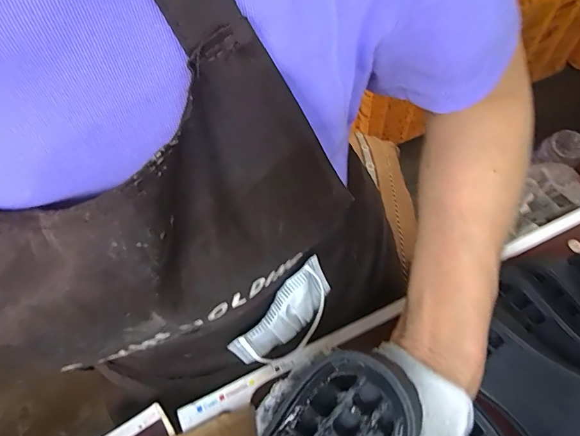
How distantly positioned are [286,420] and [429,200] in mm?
169

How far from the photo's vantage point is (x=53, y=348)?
0.178 m

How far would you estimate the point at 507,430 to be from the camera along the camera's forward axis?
30.4 centimetres

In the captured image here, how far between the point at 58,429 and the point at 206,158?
1.203 metres

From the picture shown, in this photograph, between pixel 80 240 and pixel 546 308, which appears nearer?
pixel 80 240

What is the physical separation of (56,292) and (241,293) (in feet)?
0.292

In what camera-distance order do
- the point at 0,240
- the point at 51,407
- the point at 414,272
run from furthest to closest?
1. the point at 51,407
2. the point at 414,272
3. the point at 0,240

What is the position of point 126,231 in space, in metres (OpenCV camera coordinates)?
(-0.056, 0.004, 0.145)

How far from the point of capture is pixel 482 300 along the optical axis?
0.834 ft

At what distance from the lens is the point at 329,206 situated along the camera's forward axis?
0.242 meters

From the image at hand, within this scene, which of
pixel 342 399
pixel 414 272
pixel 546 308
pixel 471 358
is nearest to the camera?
pixel 342 399

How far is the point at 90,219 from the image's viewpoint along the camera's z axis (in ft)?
0.466

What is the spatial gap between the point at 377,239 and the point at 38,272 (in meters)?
0.309

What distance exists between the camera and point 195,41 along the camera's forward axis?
0.490ft

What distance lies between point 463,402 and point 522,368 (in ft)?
0.320

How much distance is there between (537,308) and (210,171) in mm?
278

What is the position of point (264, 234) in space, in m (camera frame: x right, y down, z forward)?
(-0.012, 0.008, 0.205)

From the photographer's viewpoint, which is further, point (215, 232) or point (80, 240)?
point (215, 232)

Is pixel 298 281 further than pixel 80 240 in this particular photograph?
Yes

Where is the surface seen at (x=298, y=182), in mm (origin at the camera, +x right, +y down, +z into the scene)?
(4, -17, 206)

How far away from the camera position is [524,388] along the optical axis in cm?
29.0

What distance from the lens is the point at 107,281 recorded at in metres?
0.157

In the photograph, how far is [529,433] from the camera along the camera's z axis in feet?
0.976
